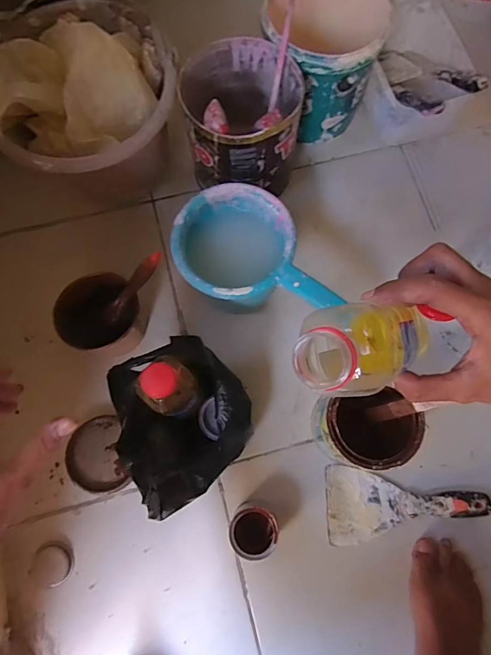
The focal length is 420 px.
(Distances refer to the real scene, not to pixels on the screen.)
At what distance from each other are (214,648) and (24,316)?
19.38 inches

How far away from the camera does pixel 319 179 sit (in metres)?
0.659

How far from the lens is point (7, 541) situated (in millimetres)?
520

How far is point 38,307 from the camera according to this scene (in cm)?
60.9

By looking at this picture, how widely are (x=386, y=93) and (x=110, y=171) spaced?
42.0cm

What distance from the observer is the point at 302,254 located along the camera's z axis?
2.063 ft

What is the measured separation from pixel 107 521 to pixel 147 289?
308 millimetres

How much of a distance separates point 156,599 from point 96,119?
23.21 inches

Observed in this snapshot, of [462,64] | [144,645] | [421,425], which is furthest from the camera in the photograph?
[462,64]

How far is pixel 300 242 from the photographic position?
0.633 meters

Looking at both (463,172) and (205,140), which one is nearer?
(205,140)

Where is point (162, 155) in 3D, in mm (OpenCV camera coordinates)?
(-126, -262, 646)

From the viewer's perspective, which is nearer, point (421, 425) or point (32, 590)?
point (421, 425)

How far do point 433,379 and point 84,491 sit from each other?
1.492 feet

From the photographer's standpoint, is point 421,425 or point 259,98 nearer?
point 421,425

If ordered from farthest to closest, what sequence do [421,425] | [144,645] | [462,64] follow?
[462,64] → [144,645] → [421,425]

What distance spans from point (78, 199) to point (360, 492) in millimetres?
585

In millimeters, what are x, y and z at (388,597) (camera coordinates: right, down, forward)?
(179, 337, 506)

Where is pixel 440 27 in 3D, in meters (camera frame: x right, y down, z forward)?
(0.300, -0.460, 0.638)

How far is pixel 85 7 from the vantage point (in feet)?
1.820

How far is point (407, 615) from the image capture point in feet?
1.632

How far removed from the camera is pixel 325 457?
1.760 feet

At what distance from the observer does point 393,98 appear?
58.5 centimetres
